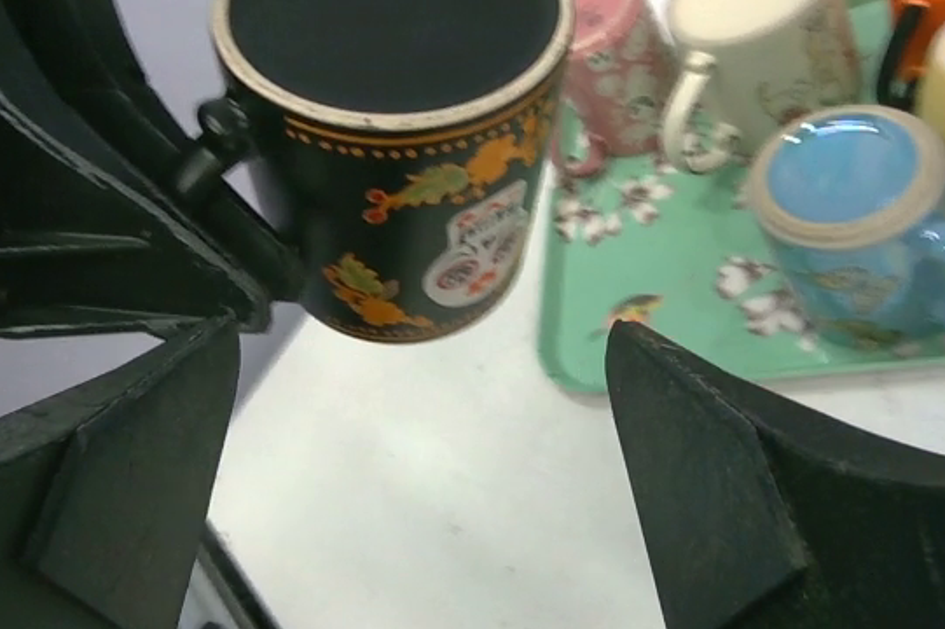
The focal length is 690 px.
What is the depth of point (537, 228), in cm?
57.9
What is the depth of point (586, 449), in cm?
44.6
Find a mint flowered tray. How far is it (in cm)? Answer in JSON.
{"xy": [659, 247], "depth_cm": 49.4}
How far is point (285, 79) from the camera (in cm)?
17.7
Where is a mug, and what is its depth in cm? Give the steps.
Pixel: (757, 16)
Endpoints: (682, 64), (849, 27)
Span in the image = sqrt((849 - 682)**2 + (64 - 27)**2) = 171 px
Real span ~ 10.0 cm
Distance from the camera = focal length * real span / span in the image = 690 * 10.0 / 171 = 40.4 cm
